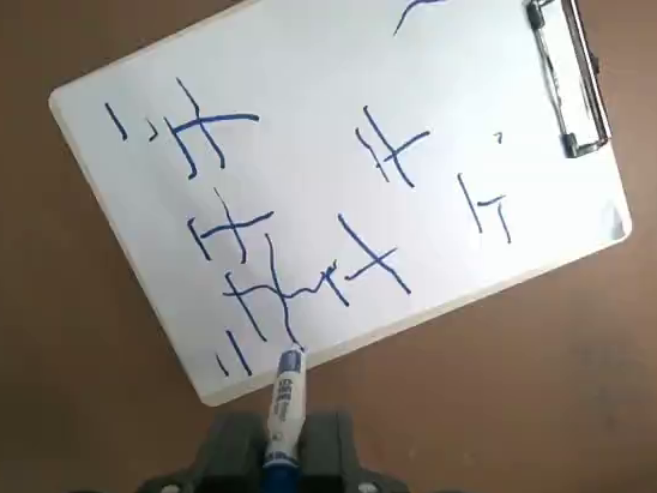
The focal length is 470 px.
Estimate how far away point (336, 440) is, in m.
0.127
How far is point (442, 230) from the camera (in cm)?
30.0
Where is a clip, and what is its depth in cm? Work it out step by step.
Pixel: (565, 74)
Opposite edges: (546, 81), (591, 68)
Size in the image = sqrt((591 - 546)**2 + (81 - 68)**2) = 47 px
True size ~ 2.8 cm
Distance = focal length * true size / size in the image = 470 * 2.8 / 47 = 28.0 cm
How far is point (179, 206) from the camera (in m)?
0.292
